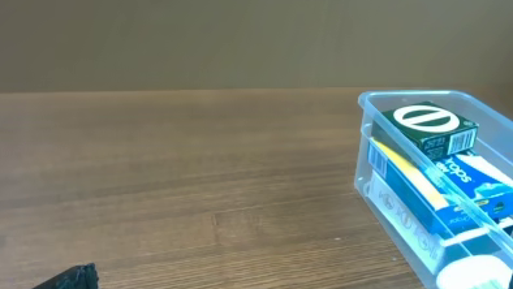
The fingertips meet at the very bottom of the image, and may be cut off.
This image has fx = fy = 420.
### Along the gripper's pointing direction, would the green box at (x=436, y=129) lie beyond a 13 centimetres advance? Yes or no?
yes

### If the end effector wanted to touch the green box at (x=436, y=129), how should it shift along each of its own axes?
Go 11.0 centimetres to the right, 7.7 centimetres down and 25.0 centimetres forward.

